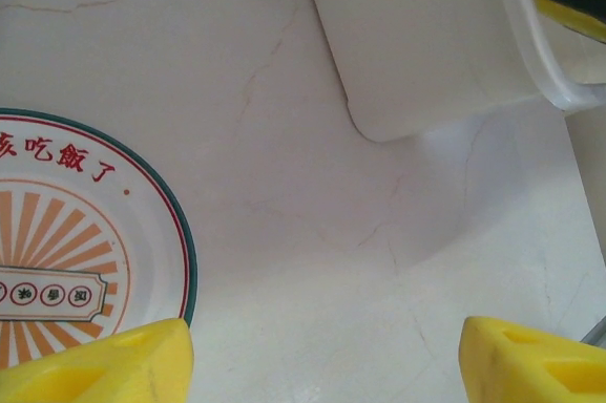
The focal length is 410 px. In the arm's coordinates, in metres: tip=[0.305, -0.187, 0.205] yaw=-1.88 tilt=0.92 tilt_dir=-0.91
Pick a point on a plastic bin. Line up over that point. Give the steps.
Plastic bin: at (438, 41)
Spot straight below the gripper: (137, 316)
Offset right in the image ≈ 0.164 m
Offset up in the image ≈ 0.188 m
Image right, in the arm's axes = (cos(yaw), sin(yaw)) = (cos(-1.88), sin(-1.88)) = (-0.304, -0.953)
Image up, in the arm's axes = (-sin(yaw), cos(yaw)) = (0.953, -0.304)
Move = offset right × image right + offset up × image up = 0.164 × (-0.304, -0.953) + 0.188 × (0.953, -0.304) = (0.129, -0.213) m
Goal = tip + move = (0.305, -0.187) + (0.129, -0.213) = (0.434, -0.400) m
Length of the move = √(0.129² + (-0.213)²) = 0.249 m
Lined up before the move (within 0.02 m)? 0.249 ≥ 0.02, so no
